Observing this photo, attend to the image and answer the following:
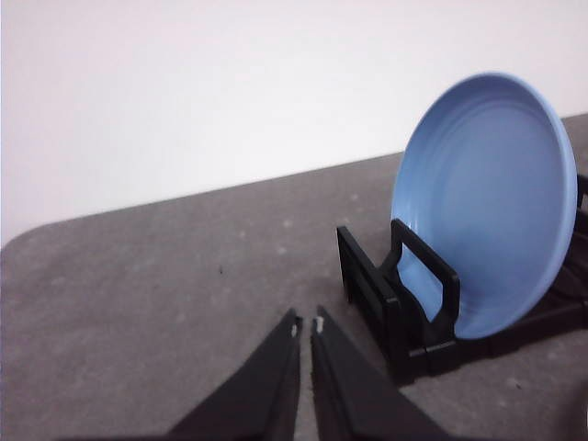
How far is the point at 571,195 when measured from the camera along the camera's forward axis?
237mm

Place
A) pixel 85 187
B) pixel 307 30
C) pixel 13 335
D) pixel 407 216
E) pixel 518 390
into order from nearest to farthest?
pixel 518 390 → pixel 407 216 → pixel 13 335 → pixel 307 30 → pixel 85 187

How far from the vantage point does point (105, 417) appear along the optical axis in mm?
332

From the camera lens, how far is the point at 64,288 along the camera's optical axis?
52.8cm

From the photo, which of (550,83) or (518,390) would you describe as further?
(550,83)

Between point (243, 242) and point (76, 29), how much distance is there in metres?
0.410

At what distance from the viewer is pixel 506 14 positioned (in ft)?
2.332

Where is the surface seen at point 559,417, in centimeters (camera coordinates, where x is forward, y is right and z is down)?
(27.2, 16.5, 12.9)

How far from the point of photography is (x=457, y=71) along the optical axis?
0.740 meters

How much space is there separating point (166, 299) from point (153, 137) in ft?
1.121

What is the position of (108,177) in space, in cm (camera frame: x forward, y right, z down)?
(71.9, -33.8, -7.2)

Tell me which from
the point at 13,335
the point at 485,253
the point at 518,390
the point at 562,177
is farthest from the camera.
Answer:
the point at 13,335

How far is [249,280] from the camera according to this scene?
0.475 m

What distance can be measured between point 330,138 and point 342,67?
4.76 inches

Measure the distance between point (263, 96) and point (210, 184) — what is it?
0.598 feet

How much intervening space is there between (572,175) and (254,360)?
0.227 m

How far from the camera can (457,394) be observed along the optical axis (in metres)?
0.301

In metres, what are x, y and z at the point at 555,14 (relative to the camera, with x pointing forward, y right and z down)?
(0.725, 0.433, -0.357)

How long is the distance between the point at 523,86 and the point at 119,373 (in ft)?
1.291

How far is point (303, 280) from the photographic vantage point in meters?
0.459

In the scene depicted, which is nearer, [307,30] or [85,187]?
[307,30]

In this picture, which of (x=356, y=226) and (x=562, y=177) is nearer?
(x=562, y=177)

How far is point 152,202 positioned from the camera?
752 millimetres
